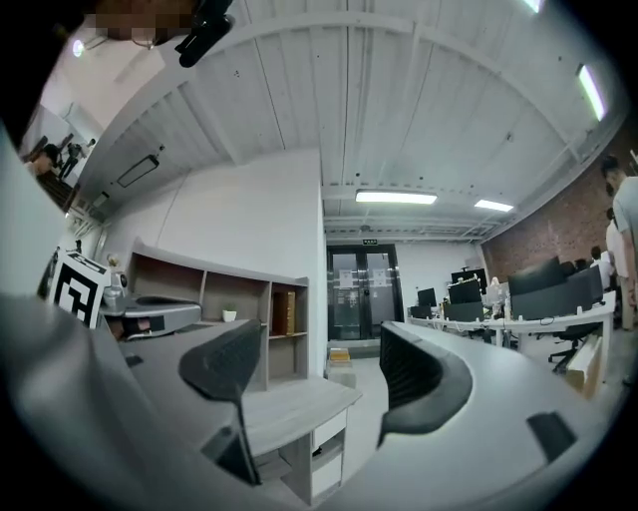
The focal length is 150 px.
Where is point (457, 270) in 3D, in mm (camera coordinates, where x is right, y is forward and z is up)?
(3770, 3234, -559)

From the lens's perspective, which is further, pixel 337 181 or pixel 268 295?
pixel 337 181

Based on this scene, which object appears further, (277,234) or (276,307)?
(277,234)

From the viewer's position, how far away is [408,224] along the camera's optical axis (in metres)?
2.879

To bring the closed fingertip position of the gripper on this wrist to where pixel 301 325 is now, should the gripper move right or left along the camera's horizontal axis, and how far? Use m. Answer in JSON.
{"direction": "left", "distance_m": 0.097}

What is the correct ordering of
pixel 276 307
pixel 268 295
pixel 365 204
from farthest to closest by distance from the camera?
pixel 365 204 > pixel 276 307 > pixel 268 295

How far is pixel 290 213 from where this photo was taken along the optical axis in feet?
4.126

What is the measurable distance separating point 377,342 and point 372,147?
144.45 inches

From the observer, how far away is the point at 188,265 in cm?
48.5

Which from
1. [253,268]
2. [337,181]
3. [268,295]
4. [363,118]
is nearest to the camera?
[268,295]

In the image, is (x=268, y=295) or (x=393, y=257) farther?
(x=393, y=257)

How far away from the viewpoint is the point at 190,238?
49.49 inches

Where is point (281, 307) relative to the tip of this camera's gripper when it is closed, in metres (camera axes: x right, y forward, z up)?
(-0.195, 0.666, -0.258)

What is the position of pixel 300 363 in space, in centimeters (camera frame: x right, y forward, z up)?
(-11.1, 78.0, -68.4)

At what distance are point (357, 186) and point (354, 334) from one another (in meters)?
3.151

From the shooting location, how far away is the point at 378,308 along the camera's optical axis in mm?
3342

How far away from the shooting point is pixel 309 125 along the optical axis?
1.350m

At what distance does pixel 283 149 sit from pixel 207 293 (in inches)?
69.92

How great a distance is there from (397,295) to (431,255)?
4.890ft

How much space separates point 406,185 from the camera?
2114 mm

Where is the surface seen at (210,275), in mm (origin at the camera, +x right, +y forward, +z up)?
(-523, 632, -123)

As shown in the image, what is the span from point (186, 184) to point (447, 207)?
4.565 meters

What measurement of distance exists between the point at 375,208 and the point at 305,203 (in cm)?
188.8

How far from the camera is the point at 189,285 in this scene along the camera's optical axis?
540 millimetres

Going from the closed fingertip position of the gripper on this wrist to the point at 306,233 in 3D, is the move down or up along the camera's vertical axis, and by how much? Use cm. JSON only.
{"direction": "up", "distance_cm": 19.1}

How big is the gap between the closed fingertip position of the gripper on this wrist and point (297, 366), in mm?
963

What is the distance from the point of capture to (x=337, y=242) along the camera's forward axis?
152.08 inches
